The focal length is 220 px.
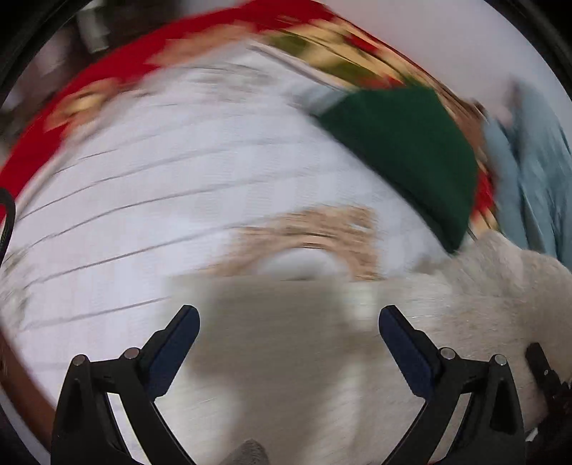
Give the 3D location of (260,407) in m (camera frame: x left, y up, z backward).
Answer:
(0.027, -0.165, -0.168)

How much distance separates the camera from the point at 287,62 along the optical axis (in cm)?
32.3

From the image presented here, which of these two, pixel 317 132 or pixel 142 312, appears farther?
pixel 317 132

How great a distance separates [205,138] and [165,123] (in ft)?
0.227

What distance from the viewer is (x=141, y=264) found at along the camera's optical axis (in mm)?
180

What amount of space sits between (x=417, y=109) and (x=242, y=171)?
31.2cm

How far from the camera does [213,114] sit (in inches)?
9.71

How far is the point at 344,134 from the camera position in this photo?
279 millimetres

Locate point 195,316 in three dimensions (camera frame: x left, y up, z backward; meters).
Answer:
(0.051, -0.041, -0.106)

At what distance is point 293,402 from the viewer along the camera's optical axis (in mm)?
176

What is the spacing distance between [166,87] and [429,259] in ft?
1.611

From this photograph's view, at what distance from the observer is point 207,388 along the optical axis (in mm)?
162

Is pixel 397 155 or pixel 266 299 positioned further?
pixel 397 155

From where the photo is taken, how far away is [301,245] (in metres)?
0.229

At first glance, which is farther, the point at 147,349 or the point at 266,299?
the point at 266,299

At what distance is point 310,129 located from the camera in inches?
10.94

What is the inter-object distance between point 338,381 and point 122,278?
9.72 inches
